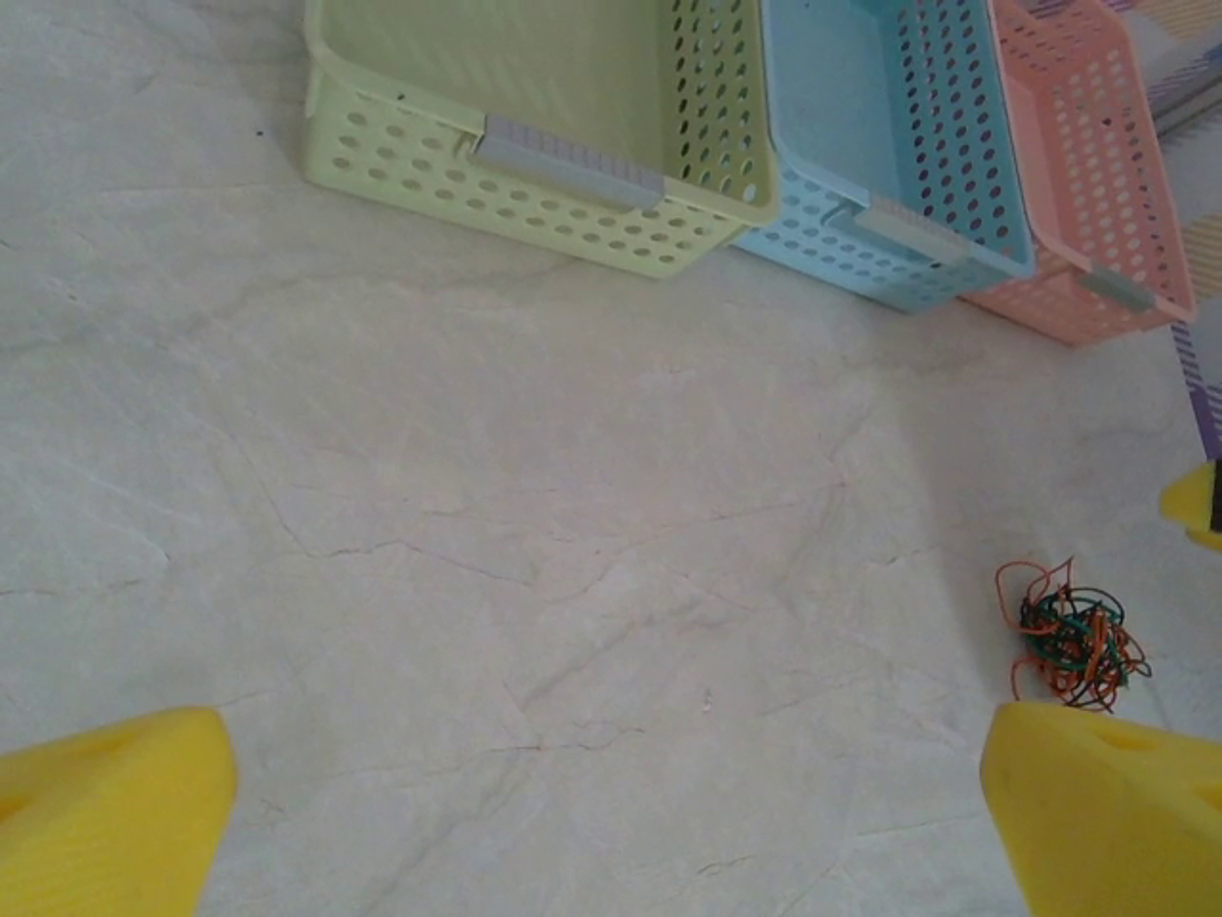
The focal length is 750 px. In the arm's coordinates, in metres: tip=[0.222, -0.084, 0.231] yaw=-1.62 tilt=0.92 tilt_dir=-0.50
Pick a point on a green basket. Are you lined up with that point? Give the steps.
Green basket: at (587, 128)
Going straight down, the gripper lands at: (307, 737)
Offset right in the image: about 0.106 m
Offset up in the image: about 0.311 m
Image right, in the arm's axes = (cos(yaw), sin(yaw)) = (cos(-1.62), sin(-1.62)) = (-0.049, -0.999)
Image up, in the arm's axes = (-sin(yaw), cos(yaw)) = (0.999, -0.049)
Move = offset right * image right + offset up * image up = 0.106 * (-0.049, -0.999) + 0.311 * (0.999, -0.049) = (0.305, -0.121) m
New position = tip + move = (0.222, -0.084) + (0.305, -0.121) = (0.527, -0.205) m
Length of the move = sqrt(0.305^2 + (-0.121)^2) = 0.328 m
Lined up (within 0.02 m)? 0.328 >= 0.02, so no
